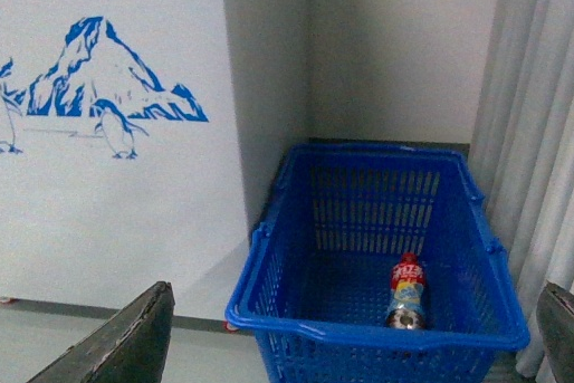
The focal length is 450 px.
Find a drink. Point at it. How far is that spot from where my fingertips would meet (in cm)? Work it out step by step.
Where the fingertips would meet: pixel (350, 299), depth ≈ 10.0 cm
Drink: pixel (408, 283), depth ≈ 77.9 cm
Ahead = object depth − fingertip depth = 77.9 − 10.0 = 67.9 cm
Right of the fingertips ≈ 15.5 cm
Down from the fingertips ≈ 12.4 cm
Distance = √(ahead² + right² + down²) = √(67.9² + 15.5² + 12.4²) = 70.7 cm
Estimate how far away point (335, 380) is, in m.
0.586
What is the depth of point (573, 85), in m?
0.559
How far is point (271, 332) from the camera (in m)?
0.514
